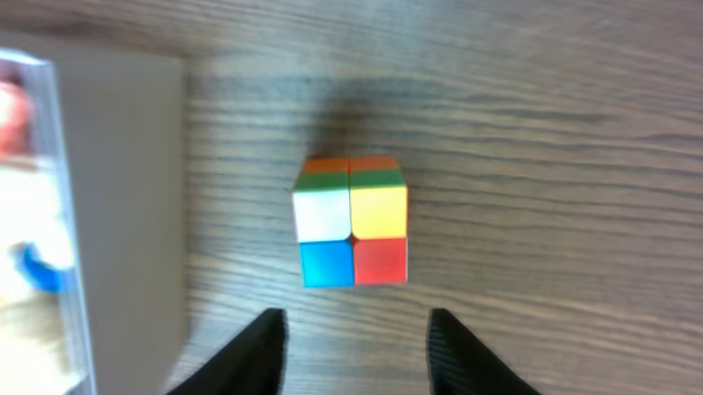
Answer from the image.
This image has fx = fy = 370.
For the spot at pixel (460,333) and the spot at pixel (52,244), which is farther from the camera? the spot at pixel (52,244)
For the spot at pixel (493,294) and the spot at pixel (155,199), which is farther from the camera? the spot at pixel (493,294)
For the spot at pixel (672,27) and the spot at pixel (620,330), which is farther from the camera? the spot at pixel (620,330)
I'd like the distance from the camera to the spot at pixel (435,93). 19.0 cm
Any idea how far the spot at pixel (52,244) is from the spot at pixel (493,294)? 23.6 cm
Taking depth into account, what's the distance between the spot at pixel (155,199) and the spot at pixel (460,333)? 14.9 cm
